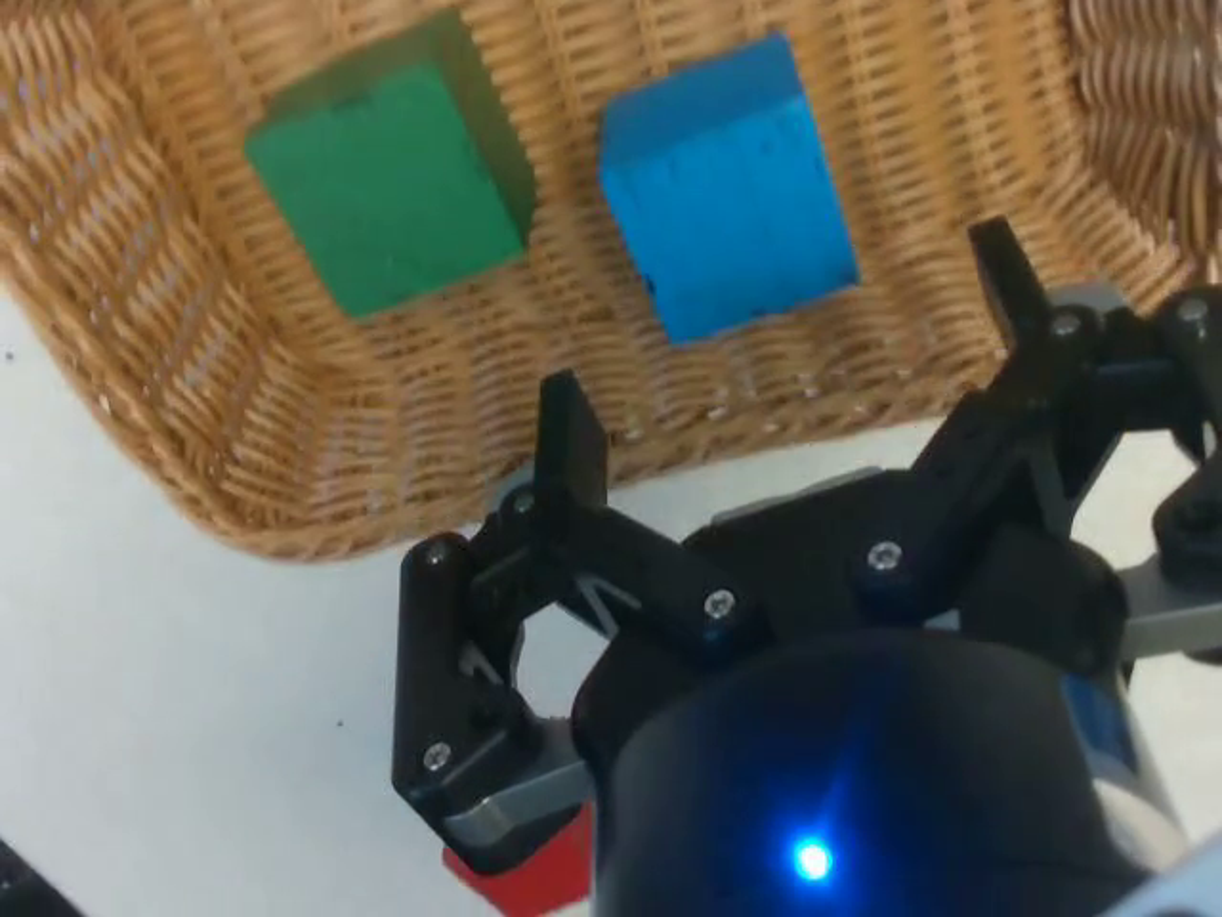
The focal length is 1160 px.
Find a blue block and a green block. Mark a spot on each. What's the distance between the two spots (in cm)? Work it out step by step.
Blue block: pixel (718, 190), depth ≈ 26.7 cm
Green block: pixel (392, 163), depth ≈ 26.3 cm
Difference in the image plane ≈ 7.4 cm
Depth difference = 26.7 - 26.3 = 0.4 cm
Straight-line distance = sqrt(difference in the image plane^2 + depth difference^2) = sqrt(7.4^2 + 0.4^2) = 7.4 cm
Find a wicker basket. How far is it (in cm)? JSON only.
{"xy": [308, 430], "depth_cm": 35.3}
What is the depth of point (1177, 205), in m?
0.280
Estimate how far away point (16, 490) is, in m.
0.403
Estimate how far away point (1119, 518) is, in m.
0.398
